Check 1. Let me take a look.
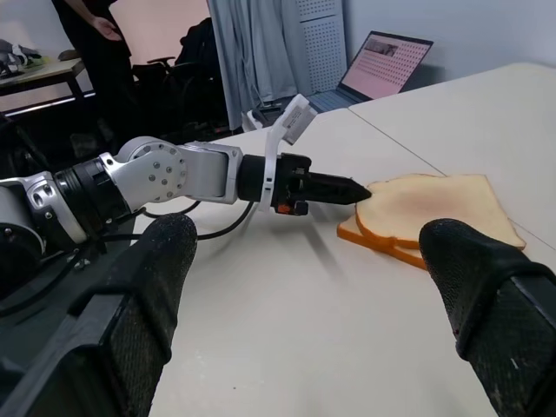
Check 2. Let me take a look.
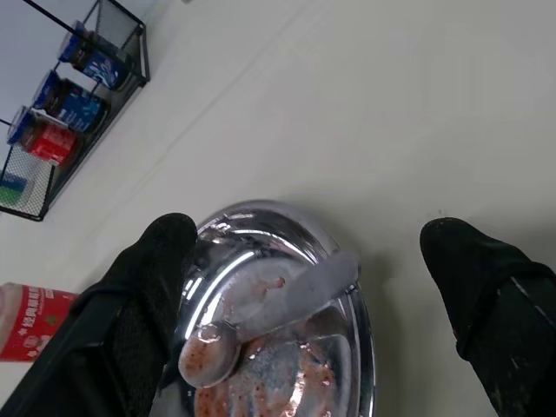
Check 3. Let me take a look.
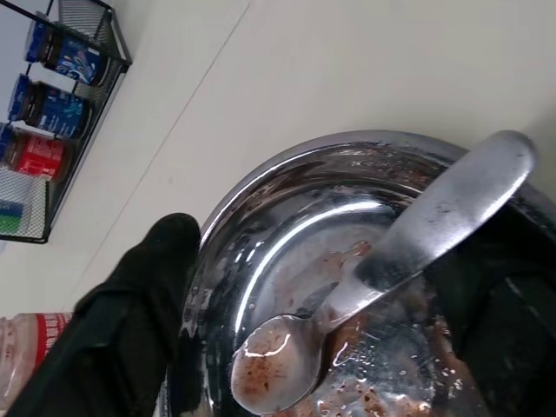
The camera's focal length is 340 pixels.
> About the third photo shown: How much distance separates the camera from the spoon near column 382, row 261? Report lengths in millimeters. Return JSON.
{"answer_mm": 87}
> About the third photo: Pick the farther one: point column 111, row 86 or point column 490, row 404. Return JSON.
{"answer": "point column 111, row 86"}
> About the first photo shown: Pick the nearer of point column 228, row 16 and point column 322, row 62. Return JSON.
{"answer": "point column 228, row 16"}
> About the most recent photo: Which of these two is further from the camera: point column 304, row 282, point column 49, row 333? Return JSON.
{"answer": "point column 49, row 333"}
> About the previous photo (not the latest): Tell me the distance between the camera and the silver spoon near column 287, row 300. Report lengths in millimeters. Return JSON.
{"answer_mm": 138}
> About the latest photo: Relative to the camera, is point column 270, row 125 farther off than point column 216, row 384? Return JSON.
{"answer": true}
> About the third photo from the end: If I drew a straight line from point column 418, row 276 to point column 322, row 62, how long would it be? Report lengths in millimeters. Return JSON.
{"answer_mm": 1131}
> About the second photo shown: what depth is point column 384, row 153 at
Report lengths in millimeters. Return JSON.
{"answer_mm": 153}
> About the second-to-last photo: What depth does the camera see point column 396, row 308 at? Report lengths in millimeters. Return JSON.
{"answer_mm": 126}
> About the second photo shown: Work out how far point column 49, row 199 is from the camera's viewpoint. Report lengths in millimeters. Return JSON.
{"answer_mm": 528}
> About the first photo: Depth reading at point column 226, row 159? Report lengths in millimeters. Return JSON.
{"answer_mm": 328}
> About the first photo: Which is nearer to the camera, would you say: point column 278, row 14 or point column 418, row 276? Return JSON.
{"answer": "point column 418, row 276"}
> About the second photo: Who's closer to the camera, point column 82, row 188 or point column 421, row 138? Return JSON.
{"answer": "point column 421, row 138"}
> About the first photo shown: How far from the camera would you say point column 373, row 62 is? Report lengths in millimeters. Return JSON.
{"answer_mm": 1003}
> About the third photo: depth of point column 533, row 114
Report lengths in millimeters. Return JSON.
{"answer_mm": 100}
